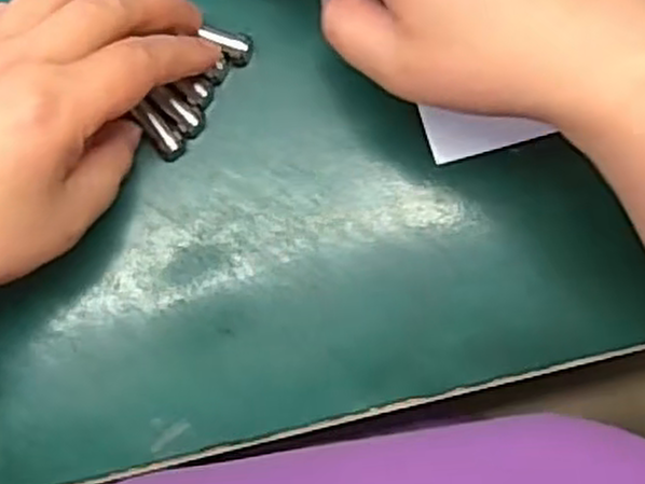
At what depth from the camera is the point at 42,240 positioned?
267 mm

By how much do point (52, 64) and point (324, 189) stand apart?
0.114 meters

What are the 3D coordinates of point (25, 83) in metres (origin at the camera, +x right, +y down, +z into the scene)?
(-0.093, -0.050, 0.252)

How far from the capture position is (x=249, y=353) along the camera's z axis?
31.6 cm

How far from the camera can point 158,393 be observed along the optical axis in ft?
1.027

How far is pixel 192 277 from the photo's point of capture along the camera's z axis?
317 mm

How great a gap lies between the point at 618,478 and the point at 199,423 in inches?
5.66

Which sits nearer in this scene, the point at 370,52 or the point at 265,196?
the point at 370,52

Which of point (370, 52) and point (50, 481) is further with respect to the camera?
point (50, 481)

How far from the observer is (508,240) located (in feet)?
1.058

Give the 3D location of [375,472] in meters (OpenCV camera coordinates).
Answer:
(0.017, 0.075, 0.278)

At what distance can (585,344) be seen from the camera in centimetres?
31.9

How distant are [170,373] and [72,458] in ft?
0.158

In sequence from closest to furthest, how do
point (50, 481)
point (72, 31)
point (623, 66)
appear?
point (623, 66), point (72, 31), point (50, 481)

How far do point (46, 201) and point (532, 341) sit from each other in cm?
18.3

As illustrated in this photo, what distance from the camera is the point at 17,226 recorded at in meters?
0.257

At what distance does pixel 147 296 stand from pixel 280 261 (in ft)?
0.172

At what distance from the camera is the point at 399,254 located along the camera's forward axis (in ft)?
1.054

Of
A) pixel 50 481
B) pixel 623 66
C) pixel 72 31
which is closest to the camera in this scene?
pixel 623 66

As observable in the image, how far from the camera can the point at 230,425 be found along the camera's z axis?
0.312 metres

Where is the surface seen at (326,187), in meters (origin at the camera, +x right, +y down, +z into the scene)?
(0.001, -0.022, 0.324)
